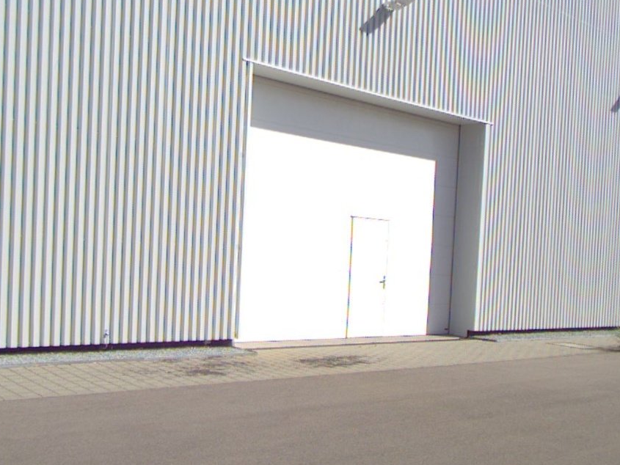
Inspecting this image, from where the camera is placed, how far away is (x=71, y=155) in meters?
9.45

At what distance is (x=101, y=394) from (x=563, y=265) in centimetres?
1402

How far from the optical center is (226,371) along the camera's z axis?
354 inches

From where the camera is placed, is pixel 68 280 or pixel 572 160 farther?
pixel 572 160

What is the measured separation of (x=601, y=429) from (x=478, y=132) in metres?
9.30

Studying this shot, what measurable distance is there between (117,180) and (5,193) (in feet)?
5.26

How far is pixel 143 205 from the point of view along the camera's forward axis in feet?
33.5

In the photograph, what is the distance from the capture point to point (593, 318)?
19589mm

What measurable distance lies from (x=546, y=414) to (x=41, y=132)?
22.6 ft

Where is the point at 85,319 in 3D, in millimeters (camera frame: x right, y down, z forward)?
(-3095, 1137, 9592)

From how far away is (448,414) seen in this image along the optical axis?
25.1 ft

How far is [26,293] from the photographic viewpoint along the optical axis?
904cm

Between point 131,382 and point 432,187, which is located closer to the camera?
point 131,382

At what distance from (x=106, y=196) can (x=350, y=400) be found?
439 cm

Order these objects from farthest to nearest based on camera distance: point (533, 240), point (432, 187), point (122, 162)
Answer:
point (533, 240) → point (432, 187) → point (122, 162)

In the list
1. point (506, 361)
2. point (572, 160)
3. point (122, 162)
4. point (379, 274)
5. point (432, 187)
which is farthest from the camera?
point (572, 160)

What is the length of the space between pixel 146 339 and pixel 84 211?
210cm

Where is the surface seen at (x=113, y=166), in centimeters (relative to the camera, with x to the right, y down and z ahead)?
(-275, -88, 988)

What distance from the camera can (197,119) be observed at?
10.9 meters

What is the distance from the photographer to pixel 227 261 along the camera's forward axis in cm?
1131

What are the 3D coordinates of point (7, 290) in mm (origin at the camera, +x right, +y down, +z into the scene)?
(-3868, 699, 8812)

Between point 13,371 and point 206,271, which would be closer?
point 13,371

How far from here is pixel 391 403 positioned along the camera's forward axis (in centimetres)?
792
